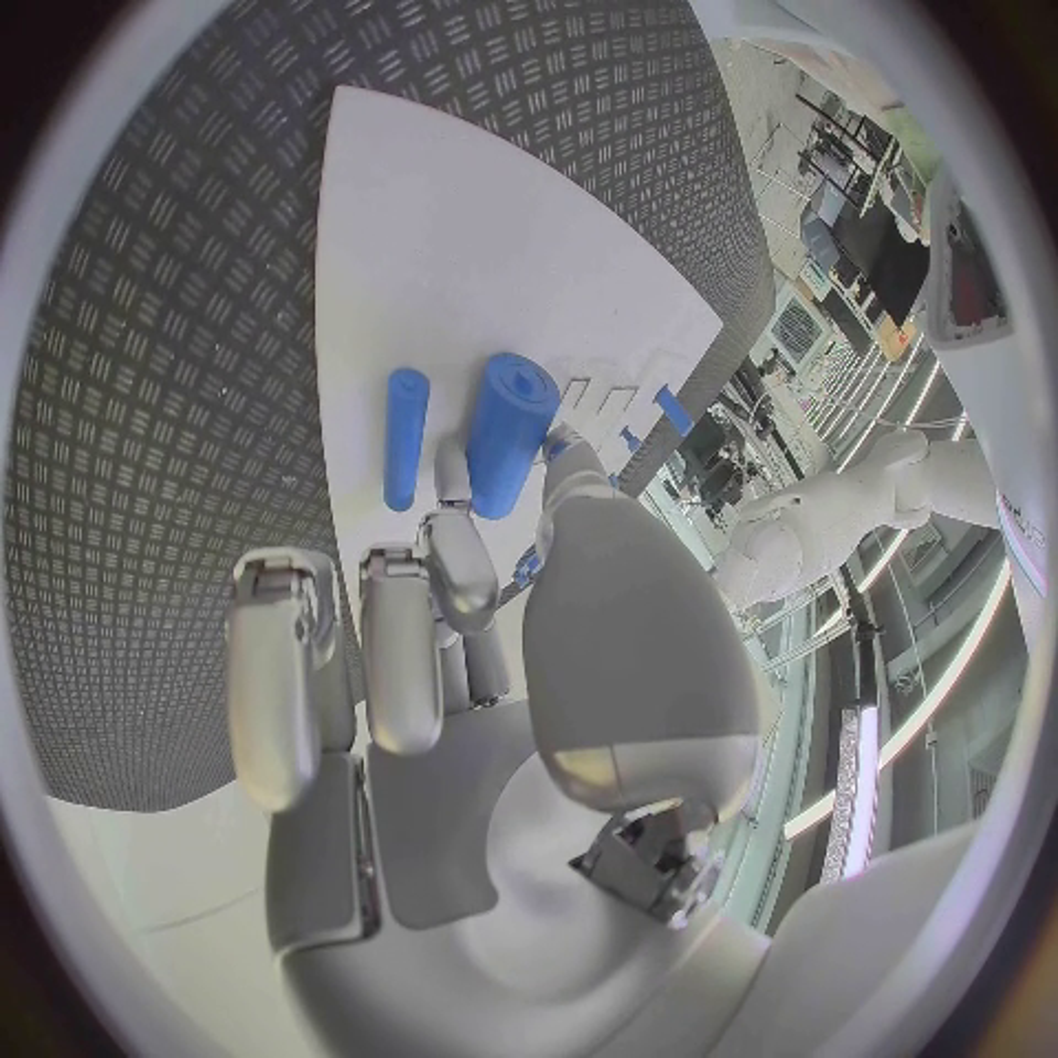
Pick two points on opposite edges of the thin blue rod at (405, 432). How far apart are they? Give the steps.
Real size: about 4.8 cm
Edges: (403, 510), (408, 369)
Size in the image = sqrt((408 - 403)^2 + (510 - 369)^2) = 141 px
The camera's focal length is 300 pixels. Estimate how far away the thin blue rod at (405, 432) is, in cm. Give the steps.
Distance from the camera = focal length * real size / size in the image = 300 * 4.8 / 141 = 10.2 cm
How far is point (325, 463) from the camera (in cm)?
10.2
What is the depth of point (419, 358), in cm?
9.6
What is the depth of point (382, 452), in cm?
11.4
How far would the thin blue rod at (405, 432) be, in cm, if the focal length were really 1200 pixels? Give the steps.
Distance from the camera = focal length * real size / size in the image = 1200 * 4.8 / 141 = 40.9 cm
